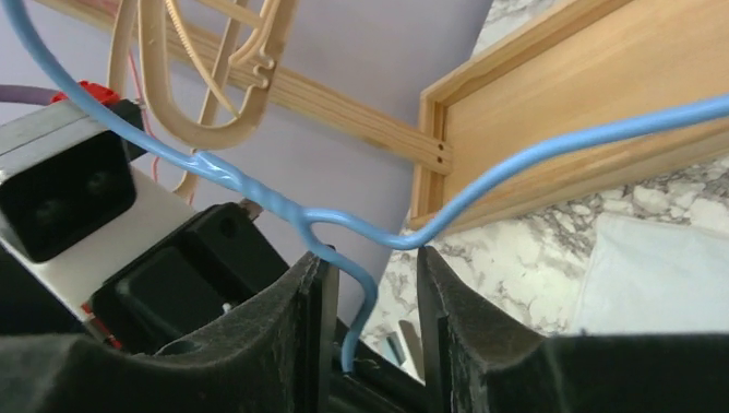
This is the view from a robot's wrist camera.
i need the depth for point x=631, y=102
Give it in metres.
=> 0.485 metres.
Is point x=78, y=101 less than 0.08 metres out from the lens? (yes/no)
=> no
